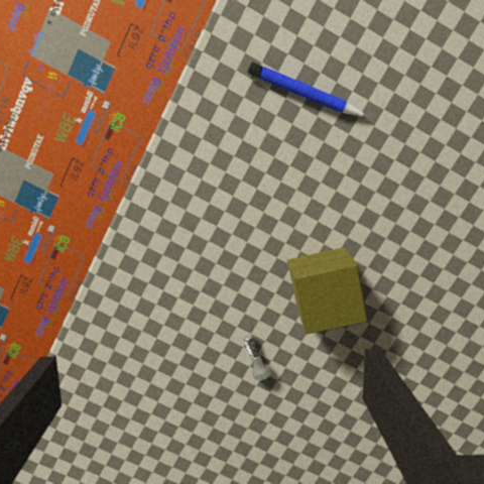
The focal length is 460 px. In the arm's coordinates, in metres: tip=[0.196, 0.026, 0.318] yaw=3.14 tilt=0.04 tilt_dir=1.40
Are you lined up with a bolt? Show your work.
Bolt: at (256, 360)
Where the gripper would land: (224, 222)
Offset right in the picture ≈ 0.023 m
Offset up in the picture ≈ -0.111 m
Picture right, in the arm's axes = (cos(yaw), sin(yaw)) = (cos(3.14), sin(3.14)) = (-1.000, 0.002)
Picture up, in the arm's axes = (-sin(yaw), cos(yaw)) = (-0.002, -1.000)
Move = offset right * picture right + offset up * picture up = 0.023 * (-1.000, 0.002) + (-0.111) * (-0.002, -1.000) = (-0.023, 0.111) m
Target = tip + move = (0.196, 0.026) + (-0.023, 0.111) = (0.173, 0.137) m
Length of the move = sqrt((-0.023)^2 + 0.111^2) = 0.113 m
Lined up (within 0.02 m)? 0.113 >= 0.02, so no
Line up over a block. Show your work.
Block: at (327, 290)
Where the gripper would land: (224, 222)
Offset right in the picture ≈ 0.071 m
Offset up in the picture ≈ -0.040 m
Picture right, in the arm's axes = (cos(yaw), sin(yaw)) = (cos(3.14), sin(3.14)) = (-1.000, 0.002)
Picture up, in the arm's axes = (-sin(yaw), cos(yaw)) = (-0.002, -1.000)
Move = offset right * picture right + offset up * picture up = 0.071 * (-1.000, 0.002) + (-0.040) * (-0.002, -1.000) = (-0.071, 0.040) m
Target = tip + move = (0.196, 0.026) + (-0.071, 0.040) = (0.125, 0.066) m
Length of the move = sqrt((-0.071)^2 + 0.040^2) = 0.081 m
Lined up to begin with (within 0.02 m)? 0.081 >= 0.02, so no
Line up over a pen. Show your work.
Pen: at (303, 90)
Where the gripper would land: (224, 222)
Offset right in the picture ≈ 0.057 m
Offset up in the picture ≈ 0.094 m
Picture right, in the arm's axes = (cos(yaw), sin(yaw)) = (cos(3.14), sin(3.14)) = (-1.000, 0.002)
Picture up, in the arm's axes = (-sin(yaw), cos(yaw)) = (-0.002, -1.000)
Move = offset right * picture right + offset up * picture up = 0.057 * (-1.000, 0.002) + 0.094 * (-0.002, -1.000) = (-0.057, -0.094) m
Target = tip + move = (0.196, 0.026) + (-0.057, -0.094) = (0.139, -0.068) m
Length of the move = sqrt((-0.057)^2 + (-0.094)^2) = 0.110 m
Lined up to begin with (within 0.02 m)? 0.110 >= 0.02, so no
